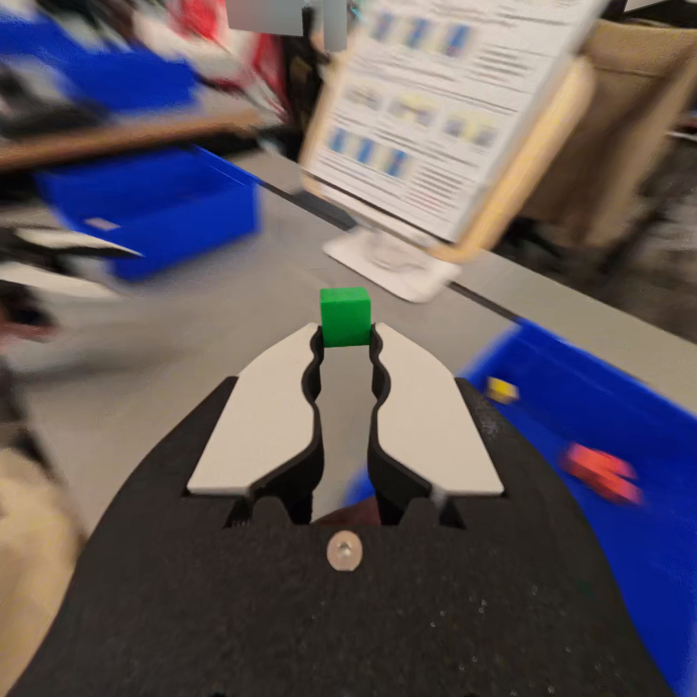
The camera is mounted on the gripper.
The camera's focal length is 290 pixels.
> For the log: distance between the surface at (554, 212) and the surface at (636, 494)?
160.5 cm
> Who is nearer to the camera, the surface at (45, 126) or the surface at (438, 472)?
the surface at (438, 472)
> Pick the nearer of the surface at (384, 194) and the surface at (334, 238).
the surface at (384, 194)
